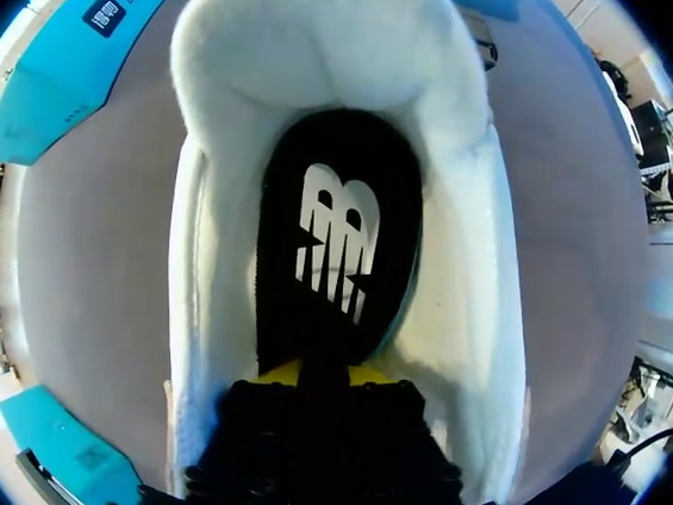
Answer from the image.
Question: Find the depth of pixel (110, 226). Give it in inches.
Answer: I'd say 6in.

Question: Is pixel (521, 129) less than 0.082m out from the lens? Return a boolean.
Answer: false

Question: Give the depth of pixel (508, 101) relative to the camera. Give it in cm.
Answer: I'd estimate 13cm.

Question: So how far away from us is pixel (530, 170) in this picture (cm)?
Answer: That's 13cm.

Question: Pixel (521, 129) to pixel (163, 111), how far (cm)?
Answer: It's about 27cm.

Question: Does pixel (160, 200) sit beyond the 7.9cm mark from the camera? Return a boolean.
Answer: true

